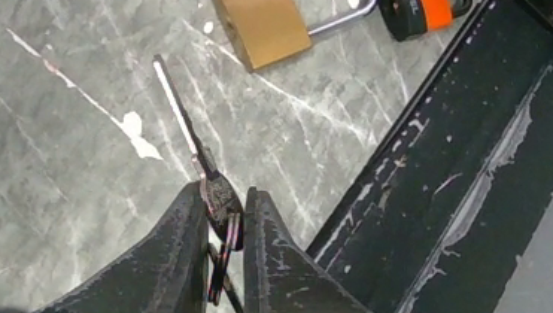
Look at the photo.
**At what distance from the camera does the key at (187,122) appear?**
0.383 metres.

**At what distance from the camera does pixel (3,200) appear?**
0.342 metres.

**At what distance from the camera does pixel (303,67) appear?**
0.417 metres.

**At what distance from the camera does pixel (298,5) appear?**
0.425 metres.

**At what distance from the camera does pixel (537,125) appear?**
0.466 metres.

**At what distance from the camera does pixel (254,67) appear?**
0.392 metres.

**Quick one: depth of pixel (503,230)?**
0.438 metres.

